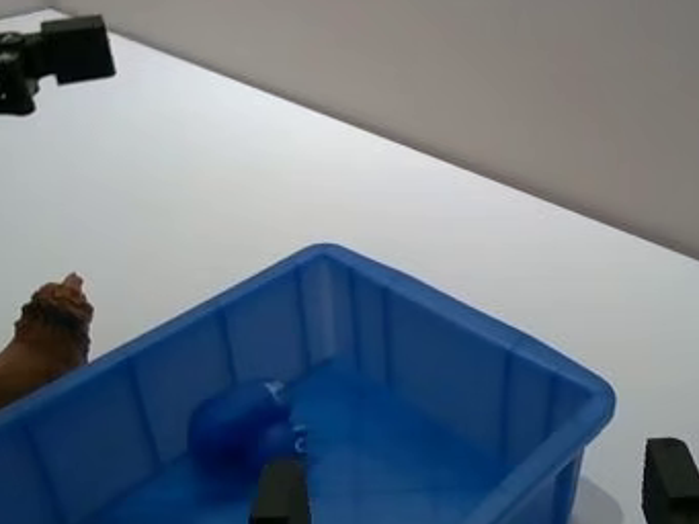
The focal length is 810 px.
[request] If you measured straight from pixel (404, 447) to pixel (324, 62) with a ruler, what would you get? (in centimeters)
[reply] I get 41.8 centimeters.
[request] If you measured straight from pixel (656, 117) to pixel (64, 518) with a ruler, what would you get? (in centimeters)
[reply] I get 40.8 centimeters.
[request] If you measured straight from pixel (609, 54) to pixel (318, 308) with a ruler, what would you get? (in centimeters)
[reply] I get 26.1 centimeters.
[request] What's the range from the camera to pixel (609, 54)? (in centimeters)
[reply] Roughly 51.3 centimeters from the viewpoint.
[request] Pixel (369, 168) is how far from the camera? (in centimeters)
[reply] It's 63.9 centimeters away.
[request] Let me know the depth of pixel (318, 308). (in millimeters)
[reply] Roughly 425 millimeters.
